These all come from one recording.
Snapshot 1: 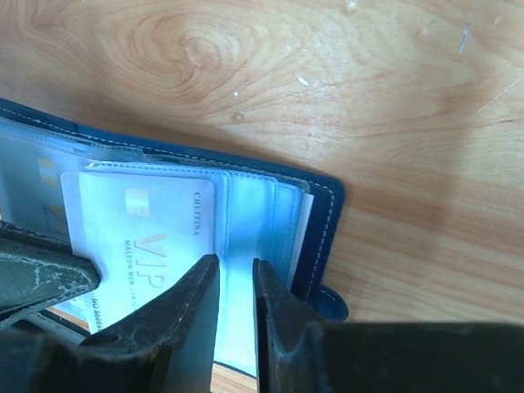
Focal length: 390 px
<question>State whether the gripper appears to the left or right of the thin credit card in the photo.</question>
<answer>Right</answer>
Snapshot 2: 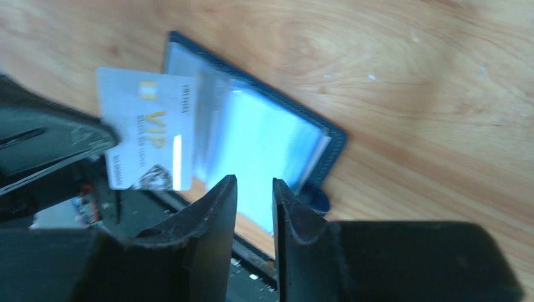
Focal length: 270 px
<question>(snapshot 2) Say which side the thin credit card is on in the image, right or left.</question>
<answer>Left</answer>
